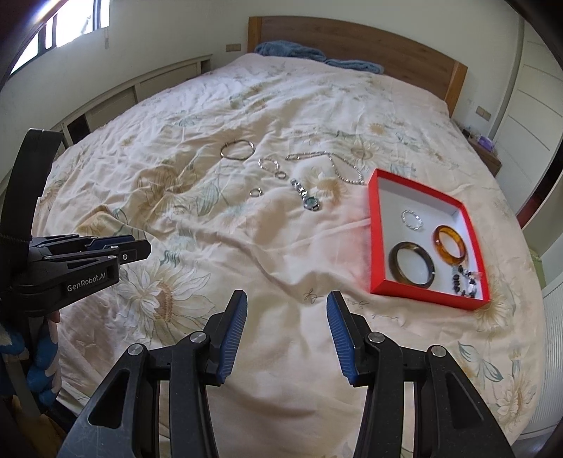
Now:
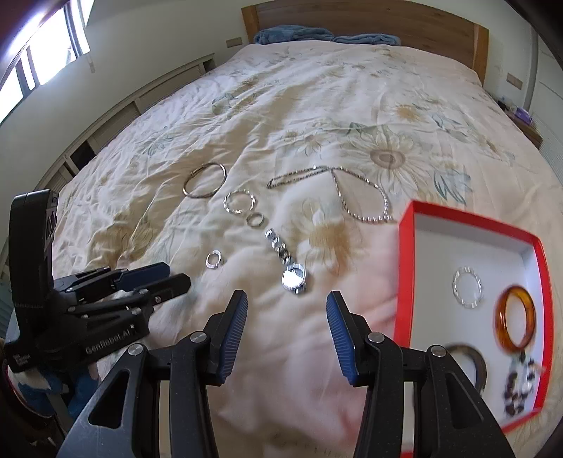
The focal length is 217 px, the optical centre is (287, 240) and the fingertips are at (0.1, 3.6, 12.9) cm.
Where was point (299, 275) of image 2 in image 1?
[313, 201]
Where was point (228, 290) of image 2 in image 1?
[271, 205]
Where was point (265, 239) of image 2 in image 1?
[290, 184]
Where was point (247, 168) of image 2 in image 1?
[270, 146]
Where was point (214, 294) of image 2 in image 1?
[262, 206]
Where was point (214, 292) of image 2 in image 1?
[261, 205]
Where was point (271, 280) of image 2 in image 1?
[296, 203]
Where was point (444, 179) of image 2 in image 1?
[397, 168]
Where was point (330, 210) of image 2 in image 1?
[328, 173]
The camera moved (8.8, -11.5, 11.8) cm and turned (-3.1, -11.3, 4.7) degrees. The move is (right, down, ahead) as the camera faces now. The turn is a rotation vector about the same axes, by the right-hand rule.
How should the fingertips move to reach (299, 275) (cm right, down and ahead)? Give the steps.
In image 1: (313, 201)
Lens distortion: small
With the camera's turn undone = (313, 201) rotated by (3.1, 11.3, -4.7) degrees = (355, 183)
Disparity in y = 183 - 275 = -92 px
Pixels from centre = 183 - 240 = -57 px
Depth = (focal length * move down - pixels from centre * move ahead) / disparity = (217 * (-11.5) - (-57) * 11.8) / (-92) = (-2495.5 - (-672.6)) / (-92) = -1822.9 / (-92) = 19.8 cm
Right of the camera = (x - centre x) * depth / focal length = (299 - 287) * 19.8 / 217 = 1.1 cm
Down from the camera = (y - centre y) * depth / focal length = (275 - 240) * 19.8 / 217 = 3.2 cm
From the fingertips = (right, down, depth) - fingertips = (1.1, 3.2, 19.8) - (0.1, 3.6, 12.9) = (1.0, -0.4, 6.9) cm
Between the fingers? no
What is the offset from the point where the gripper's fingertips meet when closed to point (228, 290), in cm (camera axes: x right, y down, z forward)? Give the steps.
In image 1: (271, 205)
Lens distortion: small
With the camera's turn undone = (271, 205) rotated by (3.1, 11.3, -4.7) degrees = (311, 192)
Disparity in y = 192 - 290 = -98 px
Pixels from centre = 192 - 240 = -48 px
Depth = (focal length * move down - pixels from centre * move ahead) / disparity = (217 * (-11.5) - (-48) * 11.8) / (-98) = (-2495.5 - (-566.4)) / (-98) = -1929.1 / (-98) = 19.7 cm
Right of the camera ≈ -5.5 cm
Down from the camera ≈ 4.7 cm
From the fingertips = (right, down, depth) - fingertips = (-5.5, 4.7, 19.7) - (0.1, 3.6, 12.9) = (-5.6, 1.1, 6.8) cm
Between the fingers? no
